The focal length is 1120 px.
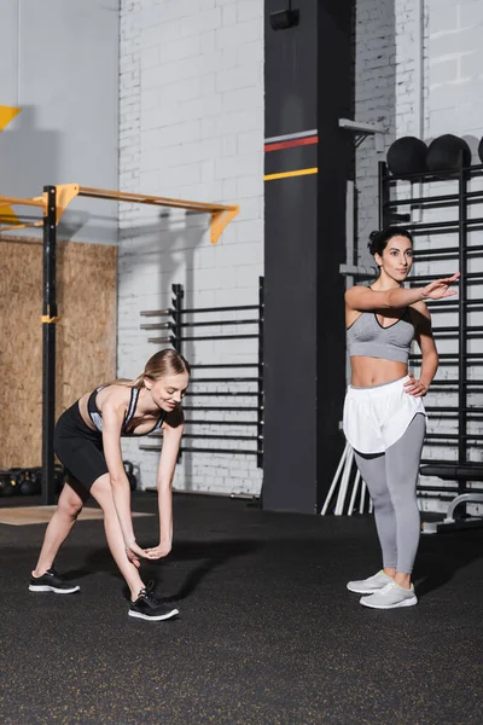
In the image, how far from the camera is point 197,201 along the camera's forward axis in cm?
944

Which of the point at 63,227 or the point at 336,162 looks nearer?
the point at 336,162

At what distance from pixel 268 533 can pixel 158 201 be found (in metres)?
3.16

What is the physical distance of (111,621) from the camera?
3.88 meters

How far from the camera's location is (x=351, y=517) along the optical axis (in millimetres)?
7426

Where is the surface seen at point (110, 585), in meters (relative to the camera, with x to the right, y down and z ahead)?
(-0.54, 0.93, 4.64)

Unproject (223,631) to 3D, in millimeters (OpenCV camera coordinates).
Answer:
(-59, 901, 3746)

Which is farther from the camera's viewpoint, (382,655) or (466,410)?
(466,410)

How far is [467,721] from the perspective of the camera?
2.67m

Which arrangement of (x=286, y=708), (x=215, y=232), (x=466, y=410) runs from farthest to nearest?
1. (x=215, y=232)
2. (x=466, y=410)
3. (x=286, y=708)

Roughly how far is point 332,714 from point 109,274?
25.1 ft

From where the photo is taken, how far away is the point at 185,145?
31.1 ft

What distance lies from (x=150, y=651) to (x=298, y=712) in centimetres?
80

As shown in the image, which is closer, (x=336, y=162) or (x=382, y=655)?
(x=382, y=655)

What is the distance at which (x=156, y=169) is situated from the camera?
32.0 feet

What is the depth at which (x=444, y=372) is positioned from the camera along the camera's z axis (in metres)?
7.60

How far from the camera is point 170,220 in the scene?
9719 mm

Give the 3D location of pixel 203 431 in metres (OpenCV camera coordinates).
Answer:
(-0.32, 0.58, 9.30)

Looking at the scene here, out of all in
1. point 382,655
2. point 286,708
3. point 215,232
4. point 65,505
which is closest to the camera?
point 286,708

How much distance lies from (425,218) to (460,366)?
1.16 meters

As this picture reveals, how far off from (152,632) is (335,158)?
15.4 feet

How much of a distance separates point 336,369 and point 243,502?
1.50 metres

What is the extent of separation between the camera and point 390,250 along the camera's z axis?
4160 mm
